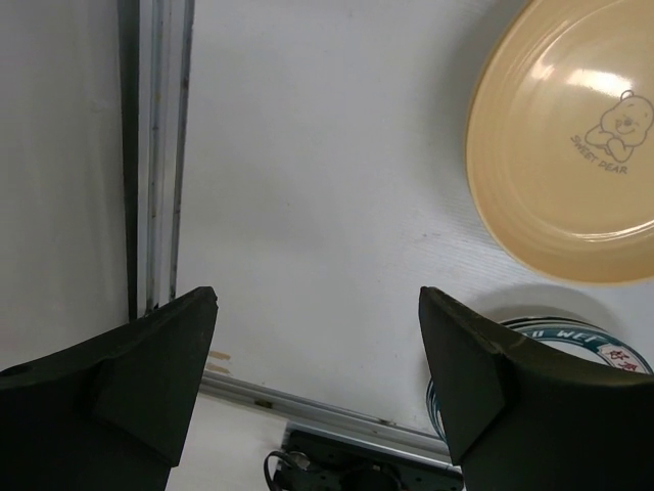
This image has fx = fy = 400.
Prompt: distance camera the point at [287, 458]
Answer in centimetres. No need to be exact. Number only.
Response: 46

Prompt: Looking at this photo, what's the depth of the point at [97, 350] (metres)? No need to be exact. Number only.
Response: 0.09

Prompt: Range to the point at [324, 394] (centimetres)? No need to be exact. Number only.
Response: 40

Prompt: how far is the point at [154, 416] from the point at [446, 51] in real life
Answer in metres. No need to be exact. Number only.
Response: 0.25

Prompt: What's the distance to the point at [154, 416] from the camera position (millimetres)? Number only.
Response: 99

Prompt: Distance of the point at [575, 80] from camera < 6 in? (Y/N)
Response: N.

